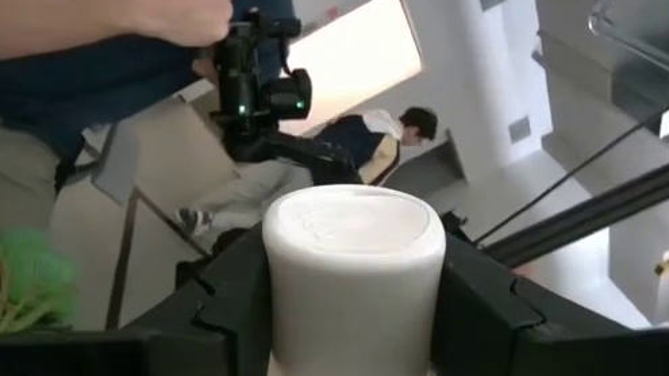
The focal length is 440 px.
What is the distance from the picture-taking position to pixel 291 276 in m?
0.08

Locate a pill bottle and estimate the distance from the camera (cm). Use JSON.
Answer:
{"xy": [352, 295], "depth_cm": 8.0}

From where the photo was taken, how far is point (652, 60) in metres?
2.07

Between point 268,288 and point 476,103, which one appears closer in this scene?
point 268,288

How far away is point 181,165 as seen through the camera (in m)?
3.17

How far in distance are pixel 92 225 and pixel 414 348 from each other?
2296mm

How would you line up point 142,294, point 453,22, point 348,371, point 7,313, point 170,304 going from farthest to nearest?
point 453,22 > point 142,294 > point 7,313 > point 348,371 > point 170,304

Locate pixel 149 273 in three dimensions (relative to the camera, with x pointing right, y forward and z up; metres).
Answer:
(-0.996, 2.322, -0.461)

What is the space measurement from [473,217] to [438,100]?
1.36 metres

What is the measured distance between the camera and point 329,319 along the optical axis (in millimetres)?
82

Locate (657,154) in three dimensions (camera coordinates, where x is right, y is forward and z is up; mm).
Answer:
(2127, 2969, 221)

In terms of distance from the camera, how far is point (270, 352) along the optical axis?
0.09m

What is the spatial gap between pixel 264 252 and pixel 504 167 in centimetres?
531.1

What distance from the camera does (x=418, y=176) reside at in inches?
199.10

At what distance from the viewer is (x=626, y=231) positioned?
12.441ft

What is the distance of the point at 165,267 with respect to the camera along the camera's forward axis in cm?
249.5

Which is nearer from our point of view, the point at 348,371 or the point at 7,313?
the point at 348,371

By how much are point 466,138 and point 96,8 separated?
4587mm
